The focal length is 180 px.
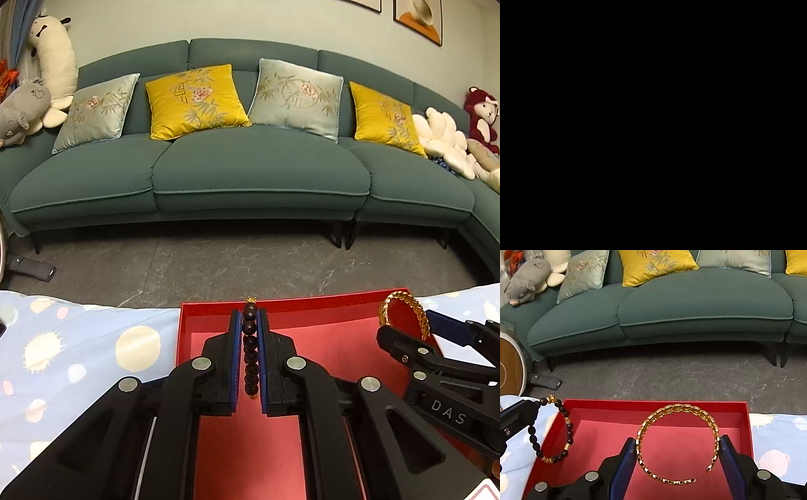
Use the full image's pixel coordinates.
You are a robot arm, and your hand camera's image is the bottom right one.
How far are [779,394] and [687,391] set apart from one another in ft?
1.32

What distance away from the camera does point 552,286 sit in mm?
1105

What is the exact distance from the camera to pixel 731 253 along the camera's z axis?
74.8 centimetres

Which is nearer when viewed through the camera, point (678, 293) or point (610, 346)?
point (678, 293)

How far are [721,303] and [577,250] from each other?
133.6cm

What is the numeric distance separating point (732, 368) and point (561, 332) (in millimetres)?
867

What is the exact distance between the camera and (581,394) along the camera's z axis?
95.8cm

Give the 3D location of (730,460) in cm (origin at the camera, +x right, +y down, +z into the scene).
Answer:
(3.9, 4.4, 8.2)

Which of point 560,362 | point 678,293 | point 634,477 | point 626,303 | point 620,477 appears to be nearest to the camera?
point 620,477

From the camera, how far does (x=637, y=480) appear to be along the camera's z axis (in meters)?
0.18

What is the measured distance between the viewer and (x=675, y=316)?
65.6 centimetres

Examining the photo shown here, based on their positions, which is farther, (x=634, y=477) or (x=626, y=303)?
(x=626, y=303)

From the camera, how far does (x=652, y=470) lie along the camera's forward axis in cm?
18.7

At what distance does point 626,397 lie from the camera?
846mm

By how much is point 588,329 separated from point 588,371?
377 millimetres

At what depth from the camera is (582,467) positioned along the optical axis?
0.21 m

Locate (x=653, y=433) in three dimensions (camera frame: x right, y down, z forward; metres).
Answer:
(-0.001, 0.073, 0.223)

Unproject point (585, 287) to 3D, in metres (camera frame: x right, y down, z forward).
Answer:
(-0.444, -0.556, 1.022)

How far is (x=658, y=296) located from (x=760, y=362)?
57.4cm

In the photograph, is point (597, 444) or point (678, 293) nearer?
point (597, 444)

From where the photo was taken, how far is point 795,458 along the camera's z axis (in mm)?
144

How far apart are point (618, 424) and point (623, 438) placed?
0.02 m

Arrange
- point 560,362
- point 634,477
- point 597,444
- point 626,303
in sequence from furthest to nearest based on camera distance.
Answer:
1. point 560,362
2. point 626,303
3. point 597,444
4. point 634,477
